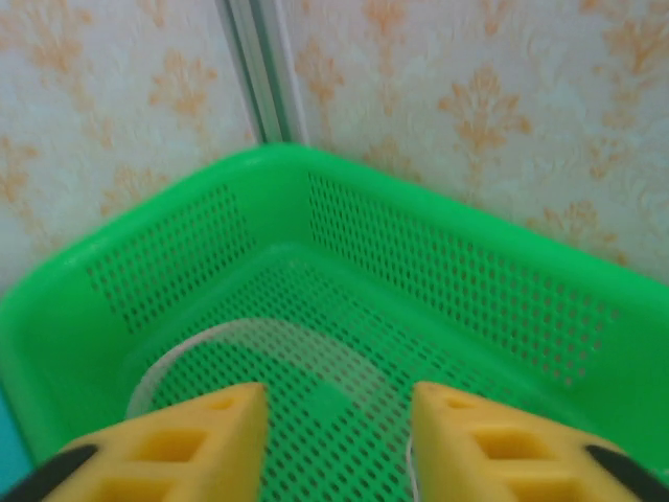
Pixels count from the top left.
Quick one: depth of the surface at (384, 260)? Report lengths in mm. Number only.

328

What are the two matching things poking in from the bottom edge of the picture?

Yellow gripper fingers

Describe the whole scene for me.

A green plastic basket with many small holes fills most of the view, with a pale, curved, cable-like strand lying inside it. Two yellow gripper fingers reach in from the bottom. Behind the basket are pale surfaces with an orange floral pattern, divided by a greyish-green strip.

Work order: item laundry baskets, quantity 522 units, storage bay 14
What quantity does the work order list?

522 units

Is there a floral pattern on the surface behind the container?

Yes, there is.

